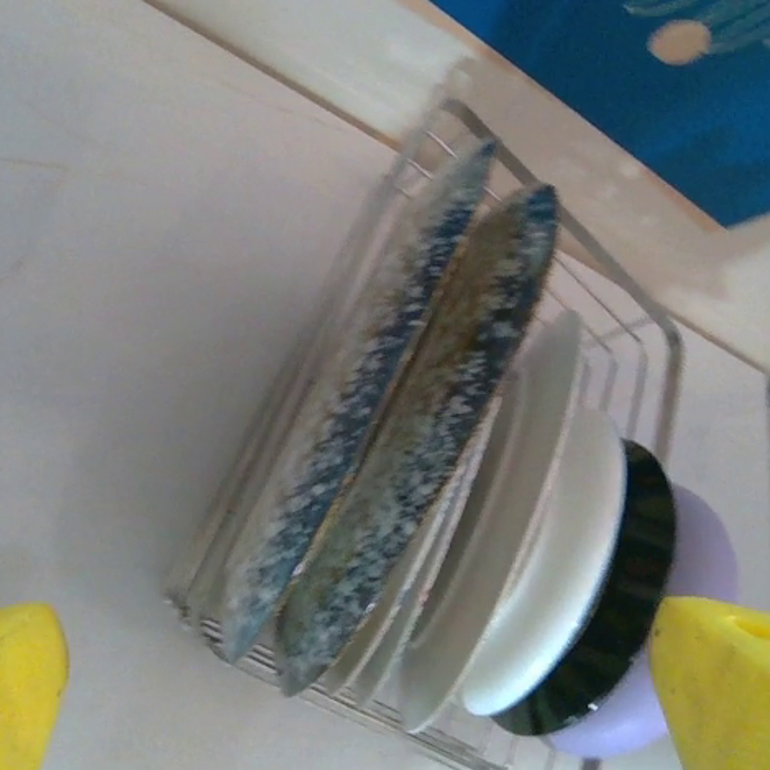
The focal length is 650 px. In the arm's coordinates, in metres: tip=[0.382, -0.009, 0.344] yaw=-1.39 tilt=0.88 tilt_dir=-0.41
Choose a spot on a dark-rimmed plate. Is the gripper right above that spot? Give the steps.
Dark-rimmed plate: at (636, 575)
Where the gripper would land: (32, 579)
Gap right in the picture ≈ 0.262 m
Gap up in the picture ≈ -0.001 m
Picture right, in the arm's axes = (cos(yaw), sin(yaw)) = (cos(-1.39), sin(-1.39)) = (0.180, -0.984)
Picture up, in the arm's axes = (-sin(yaw), cos(yaw)) = (0.984, 0.180)
Move = gap right × picture right + gap up × picture up = 0.262 × (0.180, -0.984) + (-0.001) × (0.984, 0.180) = (0.046, -0.258) m
Goal = tip + move = (0.382, -0.009) + (0.046, -0.258) = (0.428, -0.267) m
Distance to move = √(0.046² + (-0.258)²) = 0.262 m
Lined up (within 0.02 m)? 0.262 ≥ 0.02, so no
